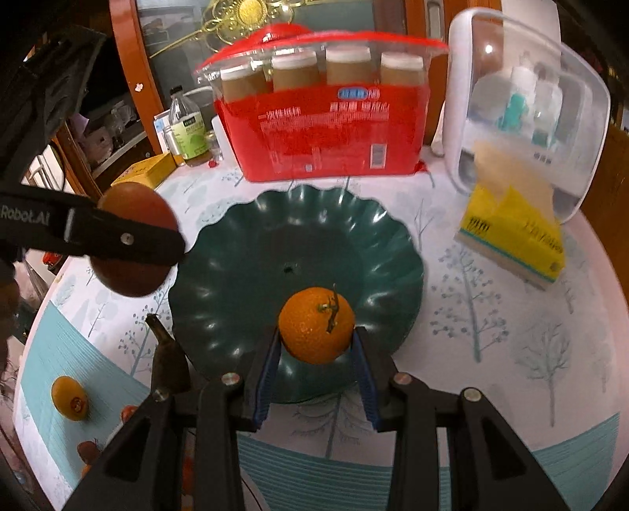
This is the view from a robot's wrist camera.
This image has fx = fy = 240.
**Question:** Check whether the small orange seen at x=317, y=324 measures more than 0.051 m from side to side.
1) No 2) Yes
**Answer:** 1

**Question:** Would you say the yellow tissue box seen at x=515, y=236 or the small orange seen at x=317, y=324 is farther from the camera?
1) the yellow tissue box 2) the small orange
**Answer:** 1

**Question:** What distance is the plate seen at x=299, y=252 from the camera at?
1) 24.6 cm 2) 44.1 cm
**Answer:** 1

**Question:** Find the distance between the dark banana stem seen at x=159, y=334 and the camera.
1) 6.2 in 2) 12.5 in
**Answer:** 1

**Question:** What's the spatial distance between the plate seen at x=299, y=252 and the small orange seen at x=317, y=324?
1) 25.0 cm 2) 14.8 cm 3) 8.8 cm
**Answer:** 2

